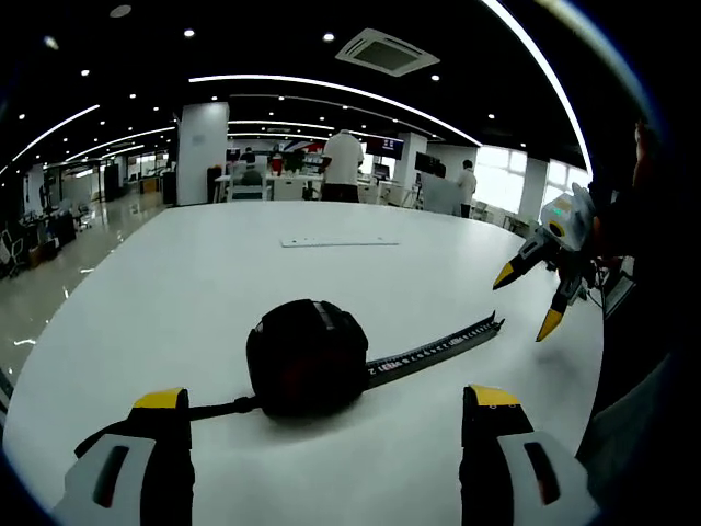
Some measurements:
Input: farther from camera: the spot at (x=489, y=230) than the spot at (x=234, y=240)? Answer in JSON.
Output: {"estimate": true}
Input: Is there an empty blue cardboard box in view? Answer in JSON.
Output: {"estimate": false}
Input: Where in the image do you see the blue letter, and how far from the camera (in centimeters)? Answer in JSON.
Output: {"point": null, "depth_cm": null}
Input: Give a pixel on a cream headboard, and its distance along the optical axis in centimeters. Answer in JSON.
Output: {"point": null, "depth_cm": null}
